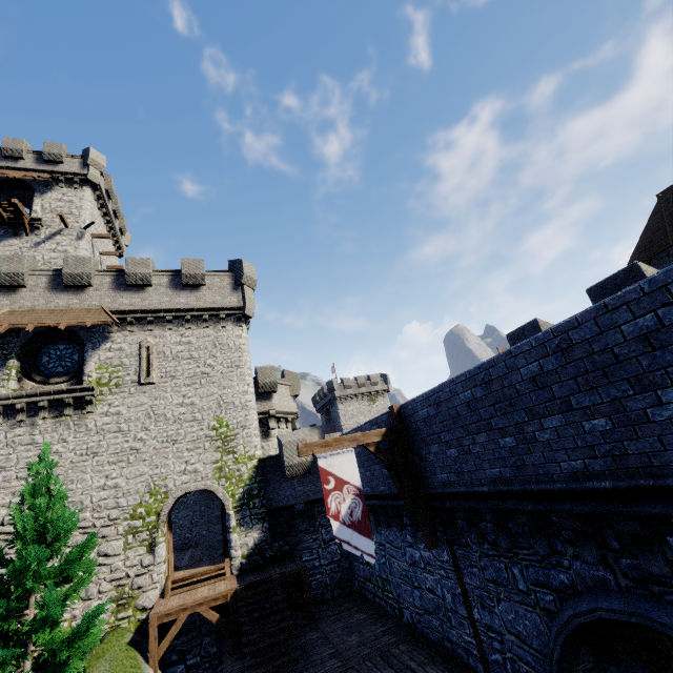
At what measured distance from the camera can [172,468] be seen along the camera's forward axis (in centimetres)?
1712

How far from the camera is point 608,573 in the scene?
5684 mm

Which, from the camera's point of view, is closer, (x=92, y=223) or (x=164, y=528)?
(x=164, y=528)

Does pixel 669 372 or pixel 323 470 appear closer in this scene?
pixel 669 372

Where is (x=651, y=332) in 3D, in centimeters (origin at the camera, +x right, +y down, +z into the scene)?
(424, -5, 453)

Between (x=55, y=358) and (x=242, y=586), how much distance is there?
50.1 ft

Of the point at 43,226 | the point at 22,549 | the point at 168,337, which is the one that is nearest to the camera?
the point at 22,549

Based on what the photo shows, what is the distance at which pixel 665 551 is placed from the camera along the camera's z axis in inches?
194

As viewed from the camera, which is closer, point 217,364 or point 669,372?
point 669,372

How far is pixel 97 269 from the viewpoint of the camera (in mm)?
19766

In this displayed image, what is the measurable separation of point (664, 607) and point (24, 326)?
24137 millimetres

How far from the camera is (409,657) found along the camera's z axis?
1003 cm

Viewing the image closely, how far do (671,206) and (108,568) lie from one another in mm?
43966

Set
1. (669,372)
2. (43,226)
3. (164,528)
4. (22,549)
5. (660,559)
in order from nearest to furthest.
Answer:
(669,372) → (660,559) → (22,549) → (164,528) → (43,226)

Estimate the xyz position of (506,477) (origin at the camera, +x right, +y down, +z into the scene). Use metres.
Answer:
(3.50, 2.92, 6.94)

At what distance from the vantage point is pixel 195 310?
20.6 metres

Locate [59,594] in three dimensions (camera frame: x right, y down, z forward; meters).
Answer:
(-6.55, 6.10, 7.95)

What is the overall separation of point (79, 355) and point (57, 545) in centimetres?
1292

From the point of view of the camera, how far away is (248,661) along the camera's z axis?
432 inches

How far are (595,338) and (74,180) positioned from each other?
3648 cm

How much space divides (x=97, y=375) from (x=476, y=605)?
1929 centimetres

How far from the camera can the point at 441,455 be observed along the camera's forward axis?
349 inches

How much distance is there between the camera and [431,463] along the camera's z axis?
9281 millimetres
